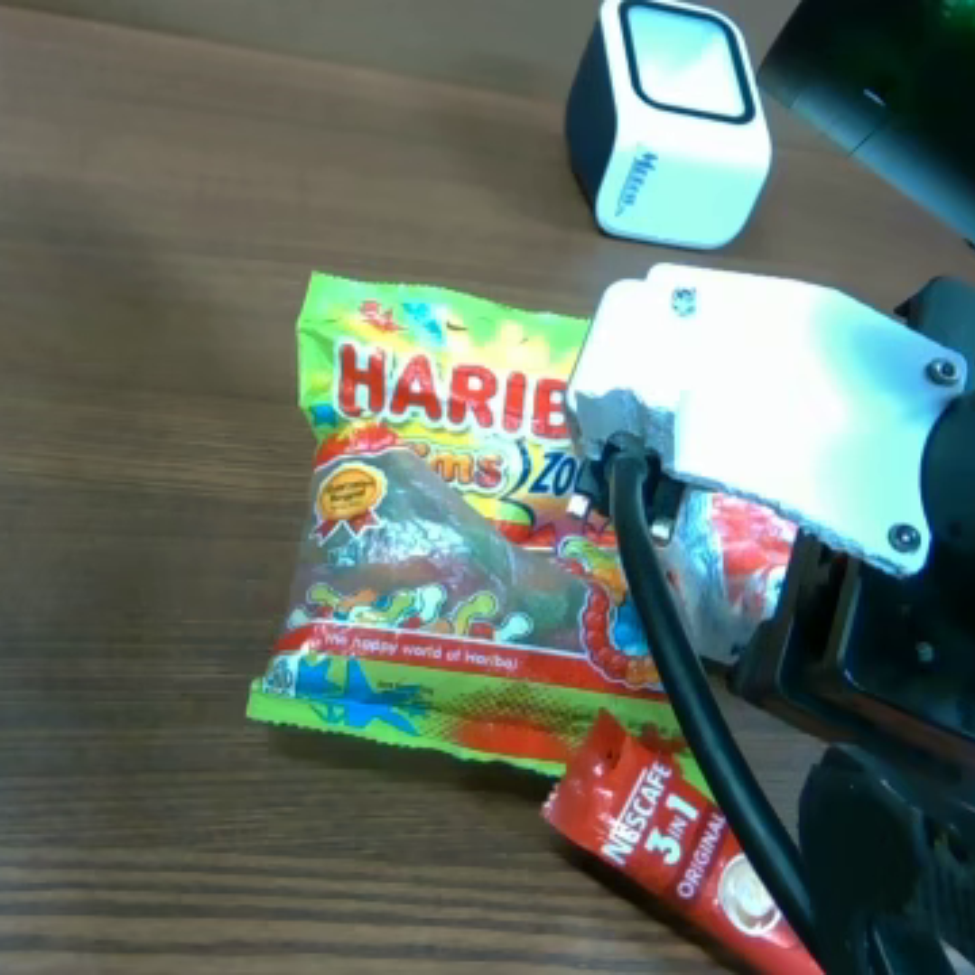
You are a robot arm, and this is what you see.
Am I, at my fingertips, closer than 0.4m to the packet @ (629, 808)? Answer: Yes
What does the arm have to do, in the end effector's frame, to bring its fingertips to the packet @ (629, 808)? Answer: Right 0.069m, down 0.099m, forward 0.094m
